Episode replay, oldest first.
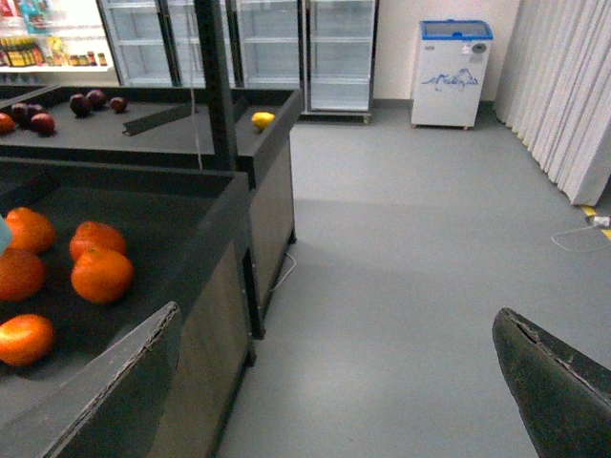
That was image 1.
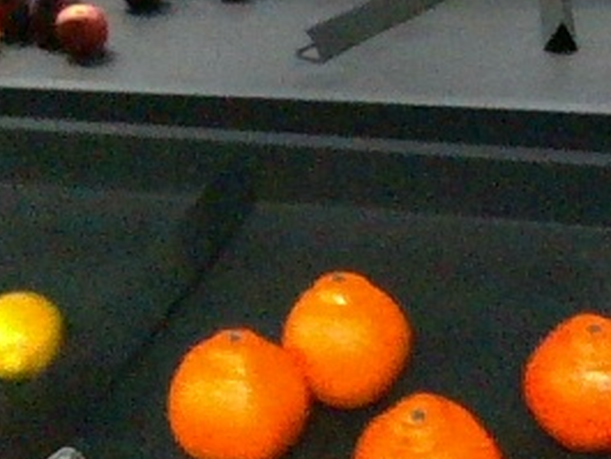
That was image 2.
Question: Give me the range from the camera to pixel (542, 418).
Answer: approximately 623 millimetres

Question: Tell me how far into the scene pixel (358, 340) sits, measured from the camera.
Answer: approximately 660 millimetres

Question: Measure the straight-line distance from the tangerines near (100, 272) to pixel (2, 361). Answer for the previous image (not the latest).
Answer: approximately 185 millimetres

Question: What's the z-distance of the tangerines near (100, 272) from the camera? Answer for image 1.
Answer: approximately 653 millimetres

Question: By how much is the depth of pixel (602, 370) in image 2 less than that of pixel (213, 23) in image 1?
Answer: 224 millimetres

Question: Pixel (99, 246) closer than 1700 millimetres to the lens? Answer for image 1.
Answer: yes

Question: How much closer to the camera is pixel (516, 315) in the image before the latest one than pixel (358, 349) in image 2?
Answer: 567 millimetres

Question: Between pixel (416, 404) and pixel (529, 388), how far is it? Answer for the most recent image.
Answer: approximately 107 millimetres

